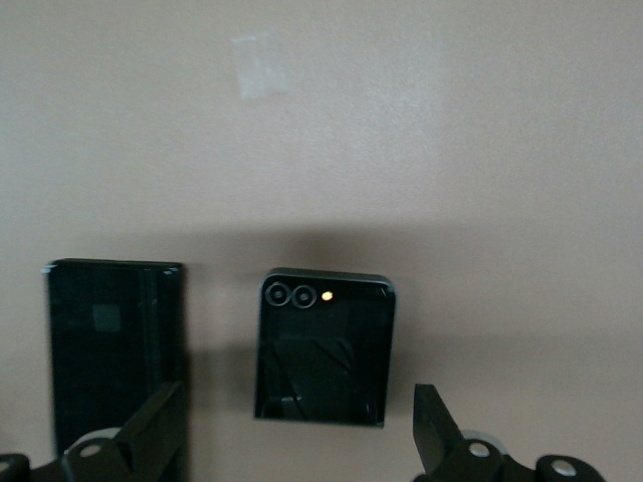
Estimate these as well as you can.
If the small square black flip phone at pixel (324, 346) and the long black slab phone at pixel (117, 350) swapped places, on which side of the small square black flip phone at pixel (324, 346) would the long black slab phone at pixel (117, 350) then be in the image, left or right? right
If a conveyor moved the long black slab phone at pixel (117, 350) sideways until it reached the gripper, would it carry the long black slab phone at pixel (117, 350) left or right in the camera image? right
